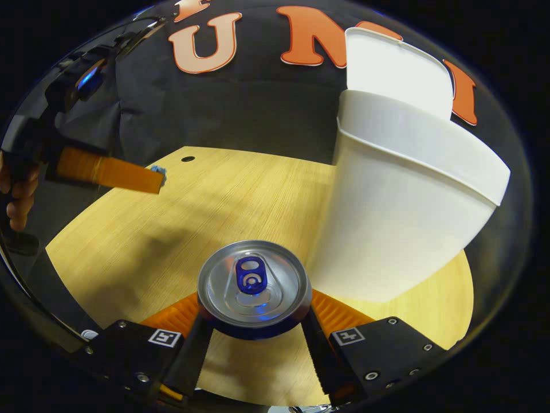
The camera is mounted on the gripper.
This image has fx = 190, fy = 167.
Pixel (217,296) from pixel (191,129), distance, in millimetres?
718 mm

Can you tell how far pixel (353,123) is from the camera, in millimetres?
119 mm

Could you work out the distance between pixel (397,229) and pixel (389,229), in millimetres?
9 mm

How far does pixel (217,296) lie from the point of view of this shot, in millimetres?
87 mm

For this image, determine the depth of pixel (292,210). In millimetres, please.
418 mm

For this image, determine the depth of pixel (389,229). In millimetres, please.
147 mm

